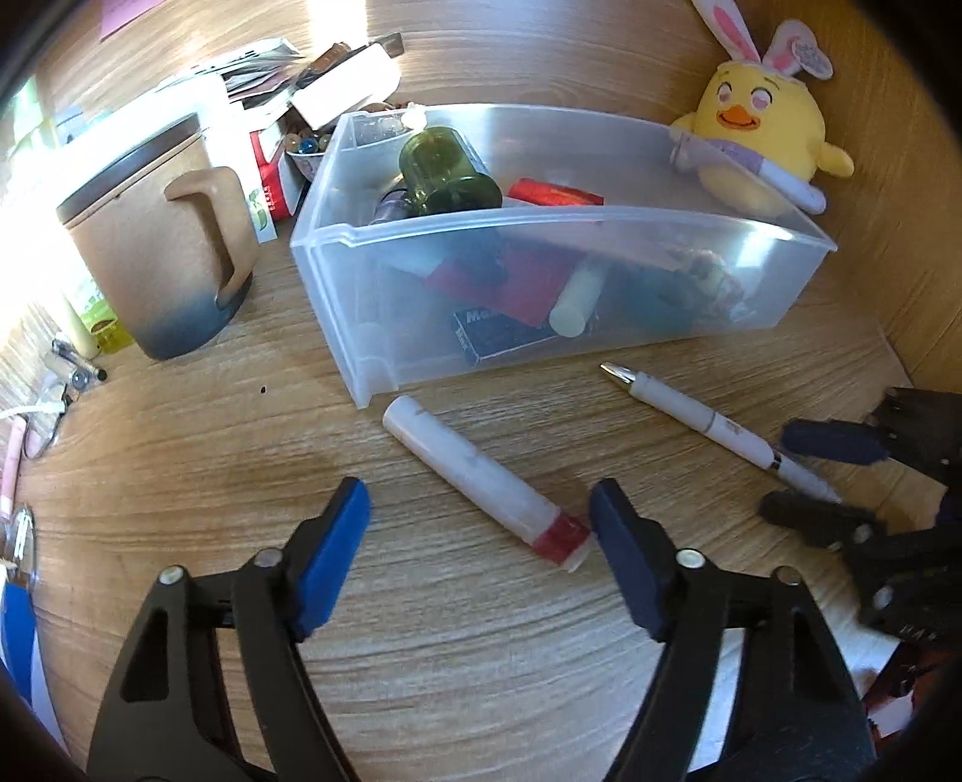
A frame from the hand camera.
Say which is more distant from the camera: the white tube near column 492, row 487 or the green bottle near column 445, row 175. green bottle
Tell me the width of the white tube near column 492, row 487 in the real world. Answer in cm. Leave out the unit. 1.5
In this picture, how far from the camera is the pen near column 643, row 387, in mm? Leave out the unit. 145
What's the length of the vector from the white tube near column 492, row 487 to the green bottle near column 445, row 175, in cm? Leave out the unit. 13.1
